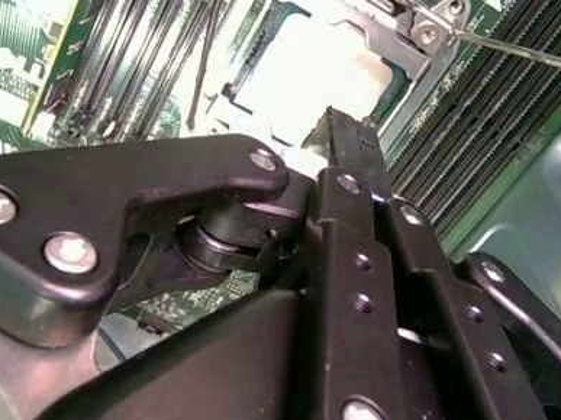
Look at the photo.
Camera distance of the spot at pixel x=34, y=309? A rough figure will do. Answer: 7 cm
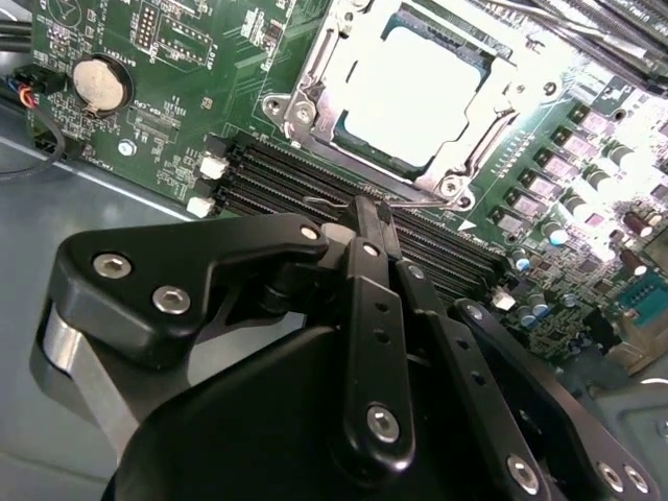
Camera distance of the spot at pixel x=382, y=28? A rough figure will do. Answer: 15 cm
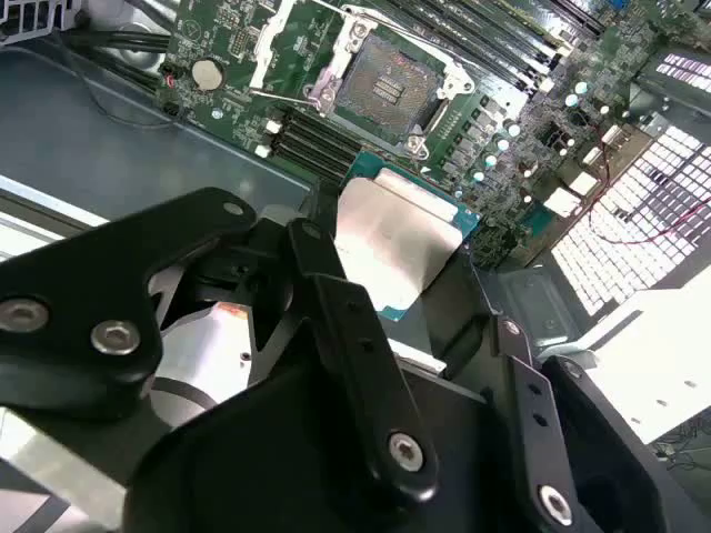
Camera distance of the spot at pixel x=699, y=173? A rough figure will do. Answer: 25 cm
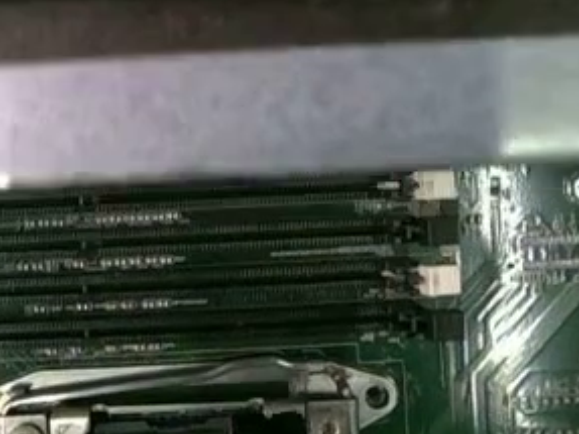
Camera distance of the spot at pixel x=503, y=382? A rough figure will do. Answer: 20 cm
